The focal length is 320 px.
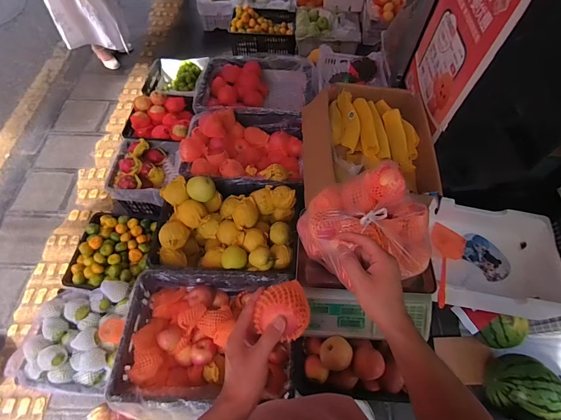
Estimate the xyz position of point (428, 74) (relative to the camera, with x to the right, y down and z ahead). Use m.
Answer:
(0.546, -0.500, 1.148)

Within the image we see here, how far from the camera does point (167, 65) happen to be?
206.8cm

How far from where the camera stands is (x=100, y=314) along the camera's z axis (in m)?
1.297

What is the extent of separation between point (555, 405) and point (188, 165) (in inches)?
65.78

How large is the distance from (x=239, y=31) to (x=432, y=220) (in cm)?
180.2

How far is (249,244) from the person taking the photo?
1.063 metres

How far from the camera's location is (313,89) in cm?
141.0

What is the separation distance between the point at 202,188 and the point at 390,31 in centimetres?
110.0

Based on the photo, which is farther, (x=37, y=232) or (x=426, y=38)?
(x=37, y=232)

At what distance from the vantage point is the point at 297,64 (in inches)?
57.31

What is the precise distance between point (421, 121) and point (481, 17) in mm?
319

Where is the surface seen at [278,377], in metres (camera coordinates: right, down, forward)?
(-0.004, 0.479, 0.942)

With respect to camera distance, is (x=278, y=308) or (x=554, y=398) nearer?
(x=278, y=308)

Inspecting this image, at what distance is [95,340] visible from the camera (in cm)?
121.4

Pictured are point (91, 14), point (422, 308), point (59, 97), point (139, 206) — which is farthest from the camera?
point (59, 97)

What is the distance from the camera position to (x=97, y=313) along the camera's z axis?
1291 mm

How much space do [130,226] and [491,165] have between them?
167.4 cm

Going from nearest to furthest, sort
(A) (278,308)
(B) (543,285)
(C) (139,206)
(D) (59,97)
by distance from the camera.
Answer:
1. (A) (278,308)
2. (B) (543,285)
3. (C) (139,206)
4. (D) (59,97)

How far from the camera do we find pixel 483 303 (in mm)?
1260

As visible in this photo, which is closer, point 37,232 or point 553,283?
point 553,283

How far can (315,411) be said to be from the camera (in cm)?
50.9

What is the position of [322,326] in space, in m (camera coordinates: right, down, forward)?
(0.105, 0.289, 0.807)

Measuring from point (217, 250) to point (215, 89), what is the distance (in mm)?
758
